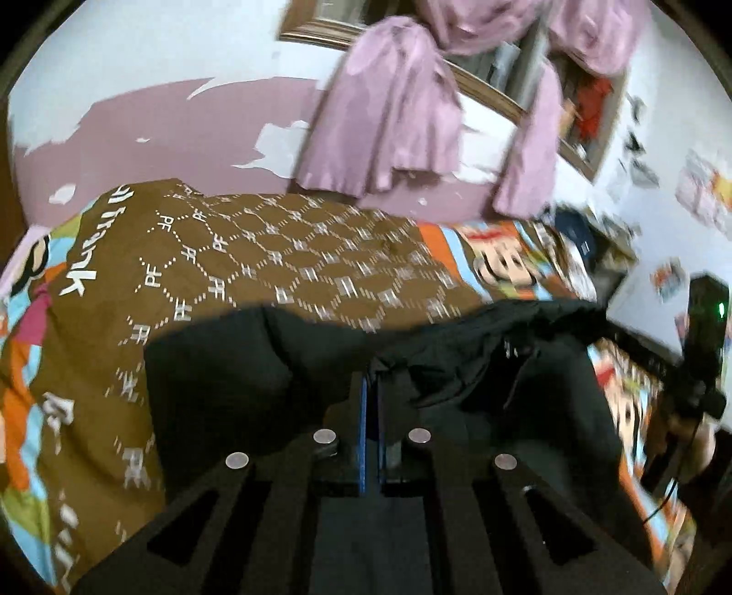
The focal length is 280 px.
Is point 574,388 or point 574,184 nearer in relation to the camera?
point 574,388

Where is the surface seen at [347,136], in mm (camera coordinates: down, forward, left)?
(-435, 615, 53)

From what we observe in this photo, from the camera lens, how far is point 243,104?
0.503 meters

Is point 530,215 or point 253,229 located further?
point 530,215

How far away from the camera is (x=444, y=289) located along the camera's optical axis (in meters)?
0.439

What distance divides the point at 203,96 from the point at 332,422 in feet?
2.488

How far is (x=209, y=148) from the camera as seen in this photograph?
21.41 inches

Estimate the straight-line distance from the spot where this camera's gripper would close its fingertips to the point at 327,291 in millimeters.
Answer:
322

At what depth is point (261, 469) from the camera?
64mm

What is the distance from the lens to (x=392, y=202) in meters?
0.867

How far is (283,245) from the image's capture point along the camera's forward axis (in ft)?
1.668

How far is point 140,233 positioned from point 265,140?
0.431 m

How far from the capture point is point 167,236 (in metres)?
0.338

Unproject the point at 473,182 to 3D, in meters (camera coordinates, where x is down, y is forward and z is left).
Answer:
(-0.470, 0.924, -0.395)

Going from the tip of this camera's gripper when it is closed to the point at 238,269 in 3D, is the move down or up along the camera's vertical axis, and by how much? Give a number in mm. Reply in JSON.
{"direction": "up", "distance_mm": 95}

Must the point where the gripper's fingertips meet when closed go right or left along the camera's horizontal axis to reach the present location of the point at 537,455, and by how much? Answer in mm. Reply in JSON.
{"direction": "right", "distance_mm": 138}

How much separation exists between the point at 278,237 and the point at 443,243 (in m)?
0.407

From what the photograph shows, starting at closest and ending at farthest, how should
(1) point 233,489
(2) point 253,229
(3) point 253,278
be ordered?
(1) point 233,489 → (3) point 253,278 → (2) point 253,229

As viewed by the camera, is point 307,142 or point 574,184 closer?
point 307,142

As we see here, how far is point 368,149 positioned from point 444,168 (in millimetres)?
262

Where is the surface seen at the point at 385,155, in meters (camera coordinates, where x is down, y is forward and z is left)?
(-0.382, 0.628, -0.044)

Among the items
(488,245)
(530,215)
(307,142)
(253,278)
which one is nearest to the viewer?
(253,278)

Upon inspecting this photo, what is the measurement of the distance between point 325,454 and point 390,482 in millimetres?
20

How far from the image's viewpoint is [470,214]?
1026 millimetres

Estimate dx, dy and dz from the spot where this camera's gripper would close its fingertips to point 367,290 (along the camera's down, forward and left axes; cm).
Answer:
(-6.3, 31.7, 0.1)

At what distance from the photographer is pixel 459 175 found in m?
0.883

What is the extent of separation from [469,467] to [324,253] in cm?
49.2
